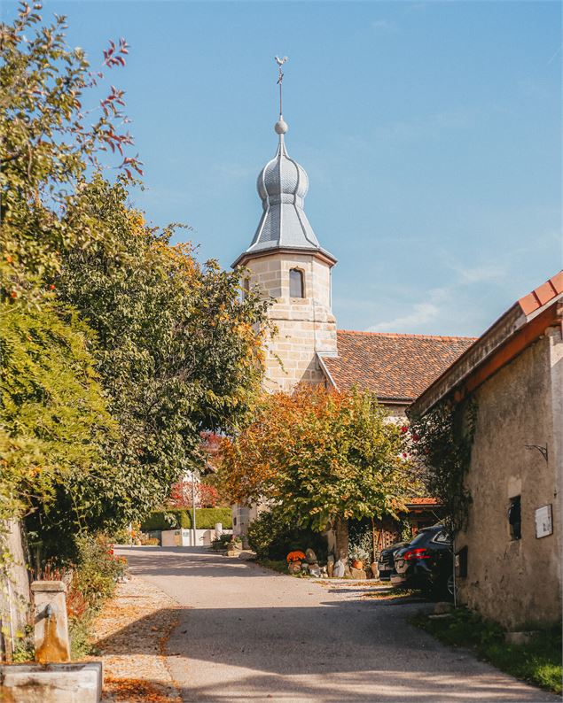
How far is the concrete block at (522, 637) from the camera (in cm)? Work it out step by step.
Opposite edges: (505, 638), (535, 638)
True size ≈ 36.9 cm
Size in pixels = 535 - 505 = 30 px
Focal length ≈ 930 px
Distance = focal length · true size / size in pixels = 930 · 36.9 / 30 = 1143.9 cm
